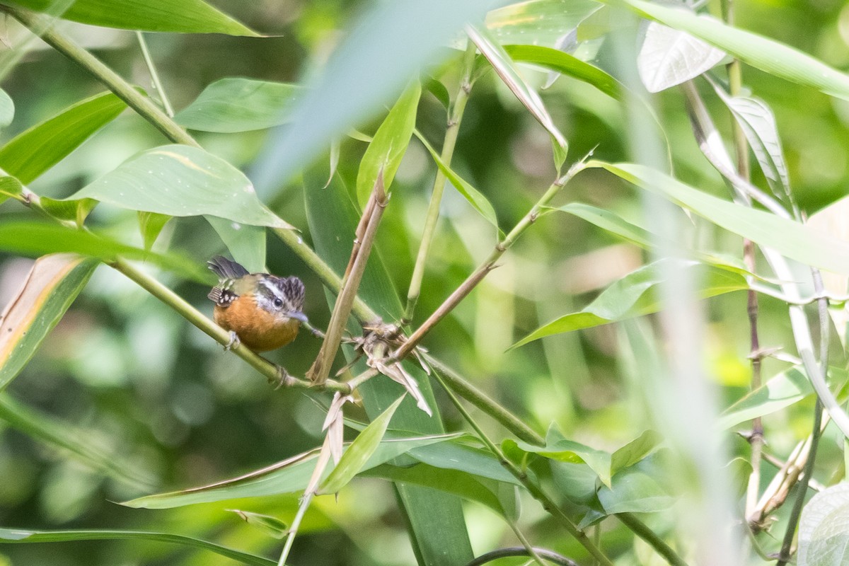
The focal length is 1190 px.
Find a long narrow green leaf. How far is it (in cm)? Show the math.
Position in the image: (240, 105)
Opposite edges: (174, 117), (303, 92)
Apparent size = √((303 - 174)² + (117 - 92)²) = 131 px
Physical size ≈ 9.0 cm
Distance = focal length × physical size / apparent size = 1190 × 9.0 / 131 = 81.8 cm
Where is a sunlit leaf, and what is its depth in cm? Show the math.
Position in the image: (182, 187)
Opposite edges: (71, 196), (291, 226)
Apparent size = √((291 - 71)² + (226 - 196)²) = 222 px
Physical size ≈ 12.2 cm
Distance = focal length × physical size / apparent size = 1190 × 12.2 / 222 = 65.4 cm
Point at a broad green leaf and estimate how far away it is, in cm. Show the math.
Position in the image: (276, 475)
Opposite edges: (123, 503), (451, 434)
Apparent size = √((451 - 123)² + (503 - 434)²) = 335 px
Physical size ≈ 19.8 cm
Distance = focal length × physical size / apparent size = 1190 × 19.8 / 335 = 70.3 cm
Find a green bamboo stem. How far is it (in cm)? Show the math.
Position in the image: (439, 183)
Opposite edges: (406, 323), (472, 43)
Apparent size = √((472 - 406)² + (323 - 43)²) = 288 px
Physical size ≈ 18.0 cm
Distance = focal length × physical size / apparent size = 1190 × 18.0 / 288 = 74.4 cm
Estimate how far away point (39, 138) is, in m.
0.76
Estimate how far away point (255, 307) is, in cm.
111.9
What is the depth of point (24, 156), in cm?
75.6
